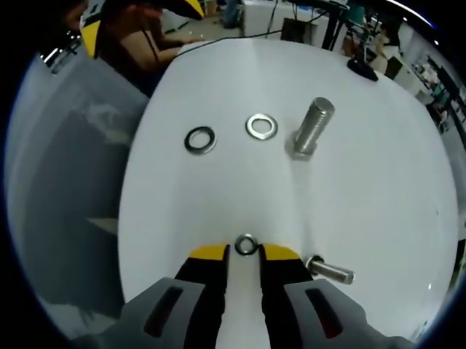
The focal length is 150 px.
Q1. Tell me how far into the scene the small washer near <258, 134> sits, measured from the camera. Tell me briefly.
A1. The distance from the camera to the small washer near <258, 134> is 16.0cm.

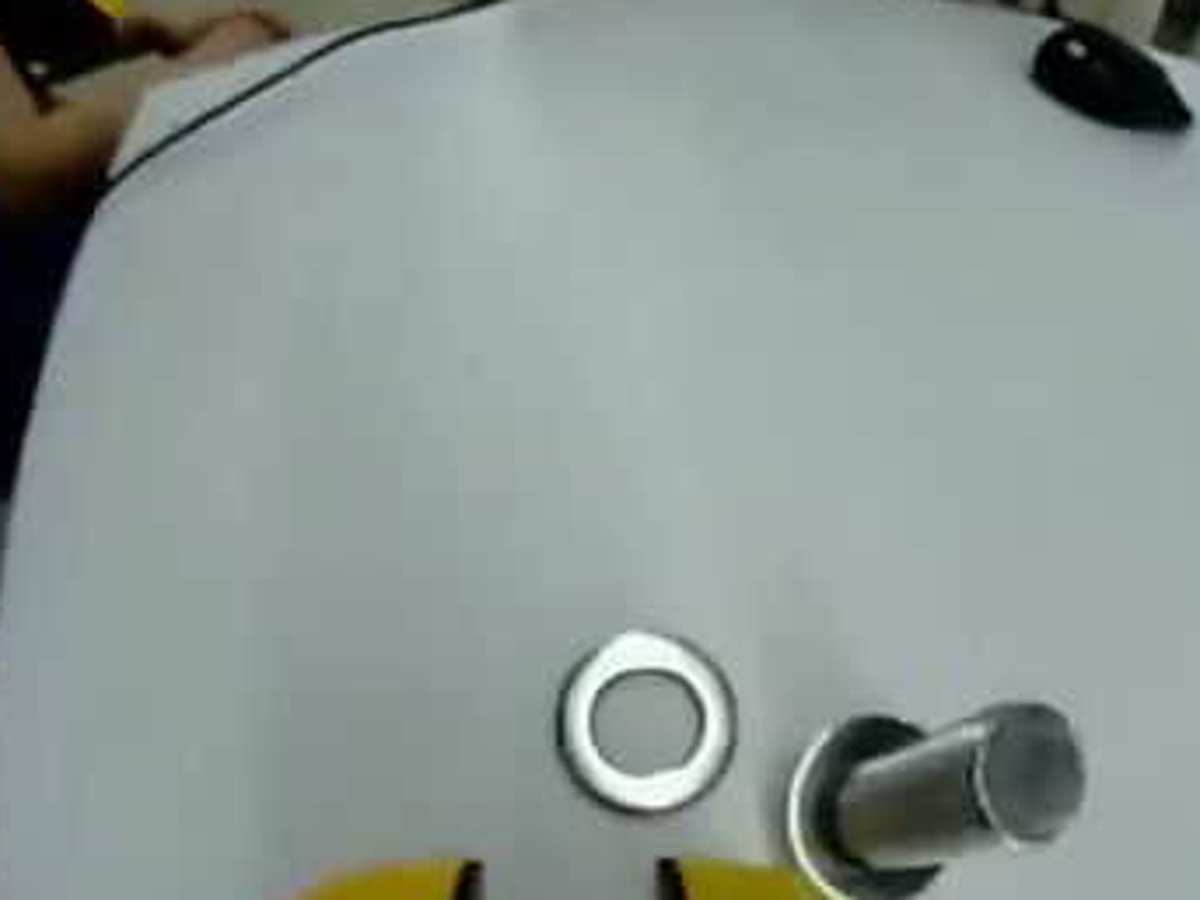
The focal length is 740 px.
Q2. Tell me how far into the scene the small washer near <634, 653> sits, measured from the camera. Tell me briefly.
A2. The distance from the camera to the small washer near <634, 653> is 15.0cm.

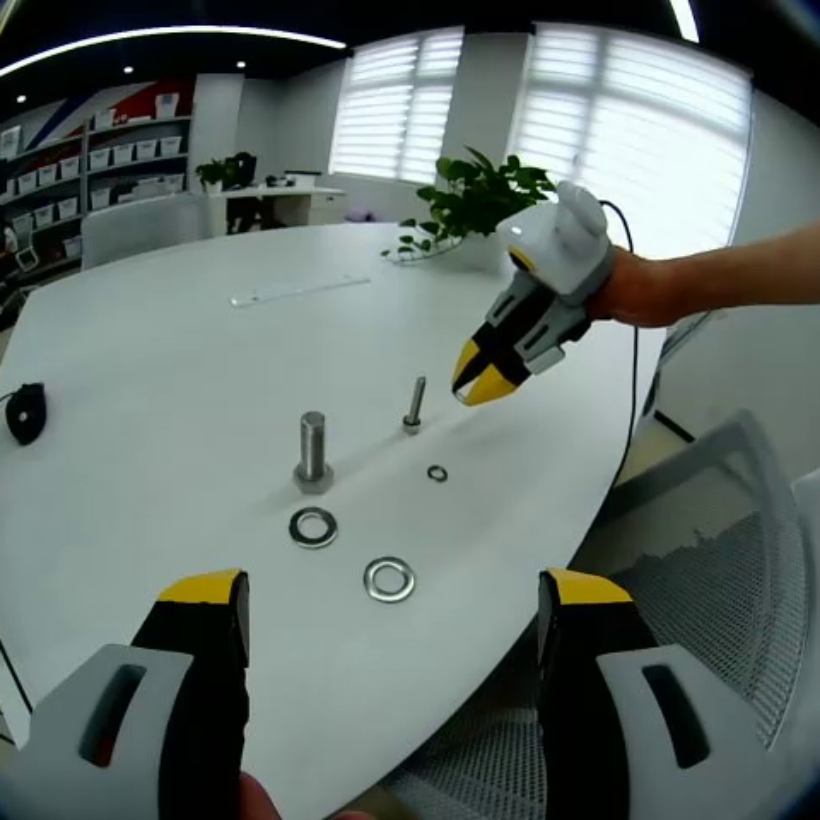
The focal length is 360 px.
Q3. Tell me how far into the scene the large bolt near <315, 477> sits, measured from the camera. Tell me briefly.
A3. The distance from the camera to the large bolt near <315, 477> is 28.4cm.

